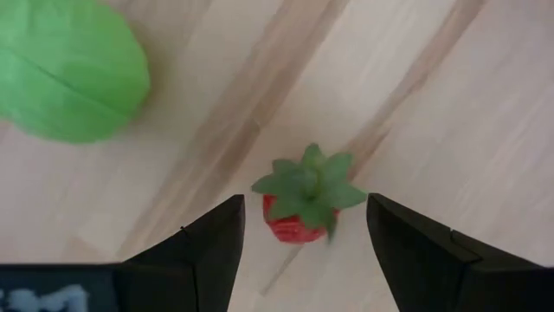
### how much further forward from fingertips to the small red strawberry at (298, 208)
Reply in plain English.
Along the tool axis, the small red strawberry at (298, 208) sits beyond the tool tip by 0.5 in.

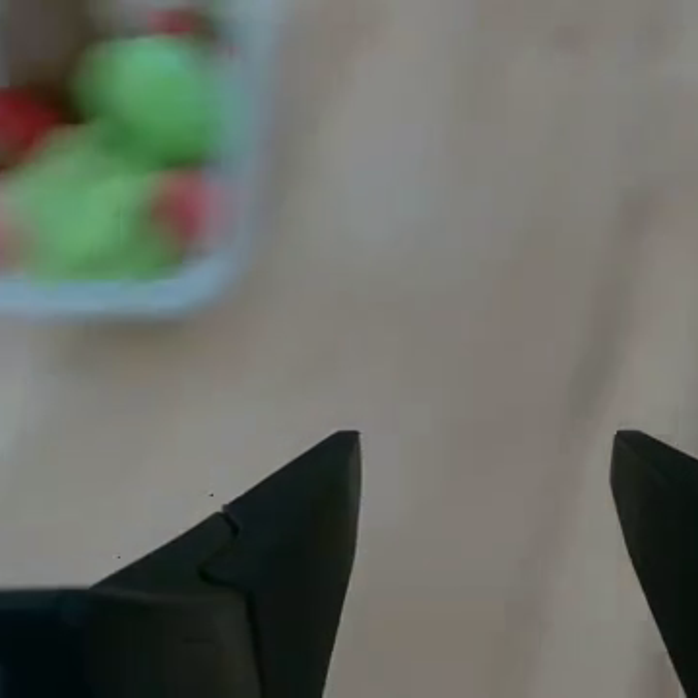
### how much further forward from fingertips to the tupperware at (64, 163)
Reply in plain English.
Along the tool axis, the tupperware at (64, 163) sits beyond the tool tip by 5.1 in.

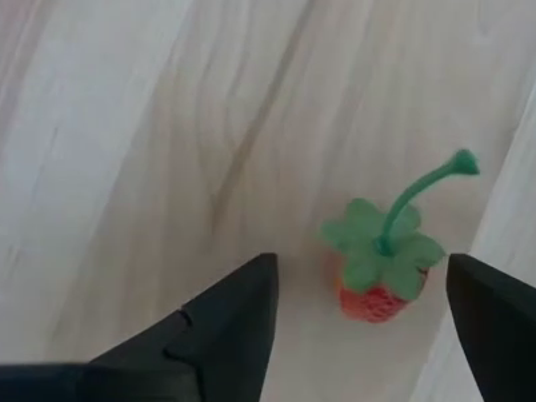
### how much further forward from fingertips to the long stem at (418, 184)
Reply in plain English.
Along the tool axis, the long stem at (418, 184) sits beyond the tool tip by 0.6 in.

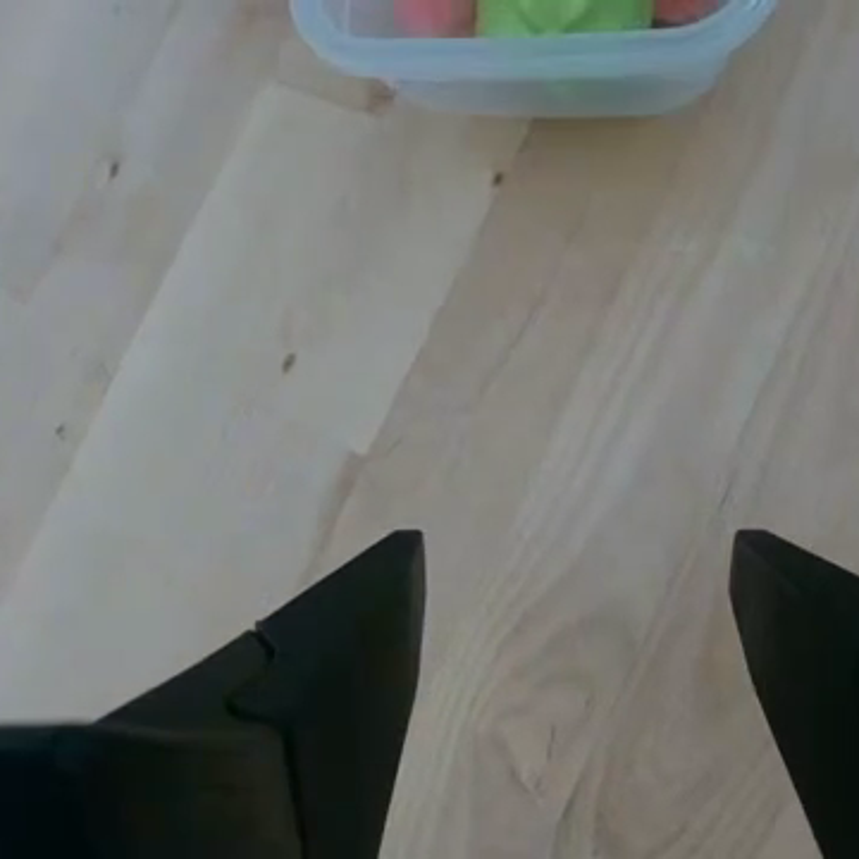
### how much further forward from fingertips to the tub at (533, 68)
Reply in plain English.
Along the tool axis, the tub at (533, 68) sits beyond the tool tip by 4.1 in.

